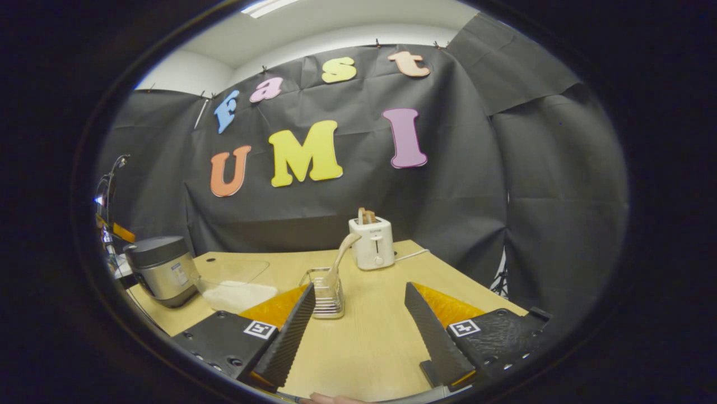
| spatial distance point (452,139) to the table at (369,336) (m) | 0.854 |
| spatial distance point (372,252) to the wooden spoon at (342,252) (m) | 0.188 |
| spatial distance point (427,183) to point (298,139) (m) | 0.650 |
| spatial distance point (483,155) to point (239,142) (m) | 1.296 |
